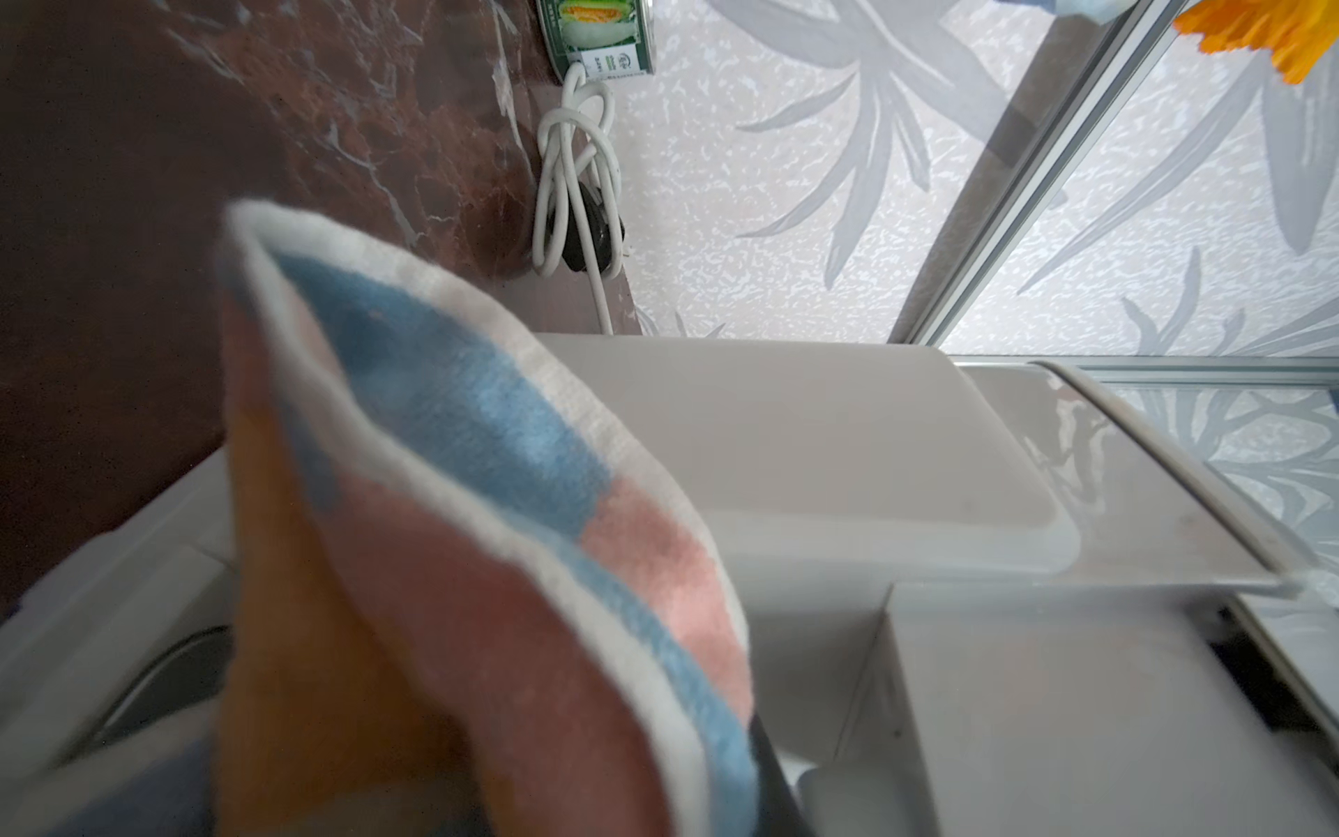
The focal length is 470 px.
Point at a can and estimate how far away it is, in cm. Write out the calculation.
Pixel: (597, 33)
Edges: (544, 40), (651, 36)
Size in pixels = sqrt((651 - 544)**2 + (40 - 36)**2) = 107 px
Physical size ~ 6.5 cm
Depth = focal length * physical size / size in pixels = 470 * 6.5 / 107 = 28.6 cm
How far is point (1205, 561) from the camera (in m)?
0.09
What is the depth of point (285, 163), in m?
0.13
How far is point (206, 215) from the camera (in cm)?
11.0
